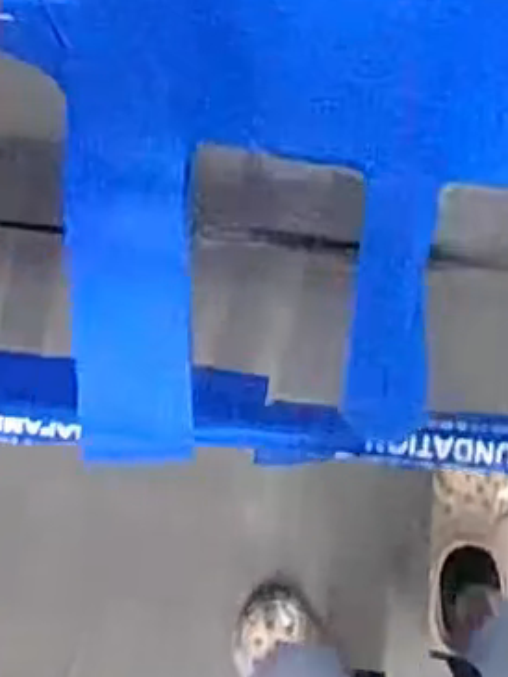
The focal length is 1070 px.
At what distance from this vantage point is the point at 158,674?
1407 mm

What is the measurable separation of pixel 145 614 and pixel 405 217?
103.0 cm

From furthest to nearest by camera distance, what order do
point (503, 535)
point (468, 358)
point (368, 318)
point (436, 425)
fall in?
point (503, 535)
point (468, 358)
point (436, 425)
point (368, 318)

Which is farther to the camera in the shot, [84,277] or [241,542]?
[241,542]

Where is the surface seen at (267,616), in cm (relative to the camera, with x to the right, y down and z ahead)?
(1.9, 33.8, 135.8)

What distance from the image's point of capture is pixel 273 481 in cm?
141.2

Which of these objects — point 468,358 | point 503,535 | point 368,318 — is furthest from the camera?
point 503,535

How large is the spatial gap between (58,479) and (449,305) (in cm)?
57.9

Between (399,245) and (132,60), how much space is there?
14.4 cm

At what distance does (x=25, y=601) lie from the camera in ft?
4.521

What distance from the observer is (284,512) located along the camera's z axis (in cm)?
140.5

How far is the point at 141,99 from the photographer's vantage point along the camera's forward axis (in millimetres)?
473

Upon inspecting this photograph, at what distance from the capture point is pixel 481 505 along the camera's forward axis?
4.384ft

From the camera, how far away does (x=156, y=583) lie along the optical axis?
140.8 cm

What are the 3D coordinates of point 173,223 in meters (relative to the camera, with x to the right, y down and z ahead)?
(-0.036, -0.052, 0.487)

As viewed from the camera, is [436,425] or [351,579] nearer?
[436,425]

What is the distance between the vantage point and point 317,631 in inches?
54.59

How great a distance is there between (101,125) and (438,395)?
65.5cm

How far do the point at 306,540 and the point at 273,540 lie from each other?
0.140ft

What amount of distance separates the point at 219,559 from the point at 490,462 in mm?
577

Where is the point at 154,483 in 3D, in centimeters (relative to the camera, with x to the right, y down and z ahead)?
(-12.5, 18.3, 141.4)

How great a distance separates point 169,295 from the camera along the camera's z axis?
496mm
